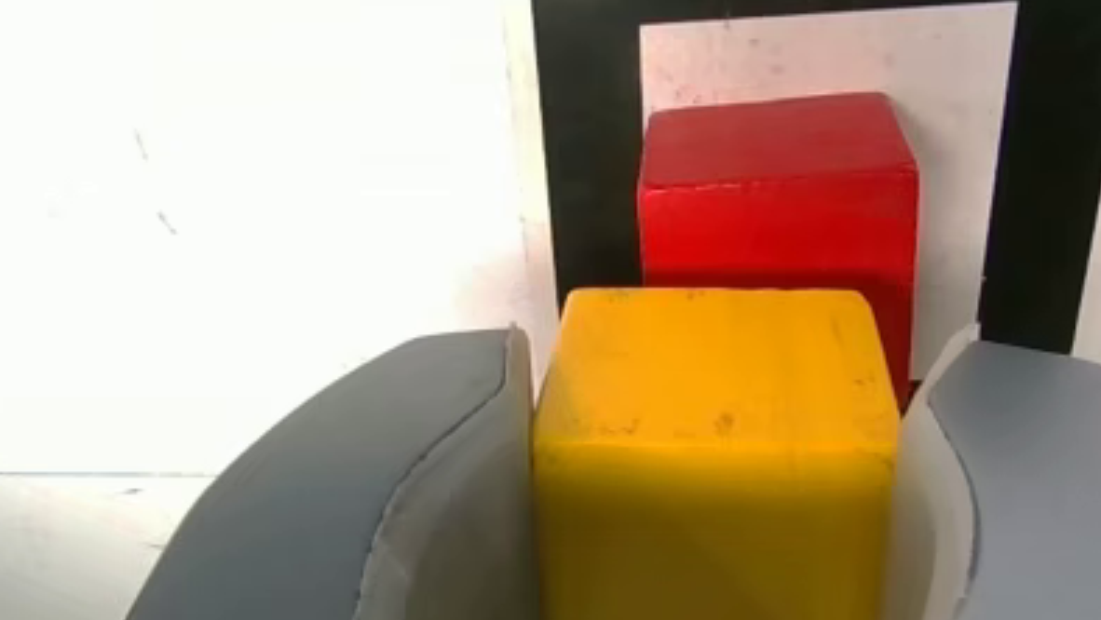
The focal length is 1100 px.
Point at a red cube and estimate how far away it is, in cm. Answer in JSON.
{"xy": [792, 191], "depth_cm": 15.1}
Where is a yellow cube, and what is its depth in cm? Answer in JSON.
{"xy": [716, 428], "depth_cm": 11.5}
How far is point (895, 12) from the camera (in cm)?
17.8
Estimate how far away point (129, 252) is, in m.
0.221
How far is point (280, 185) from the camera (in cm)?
20.9
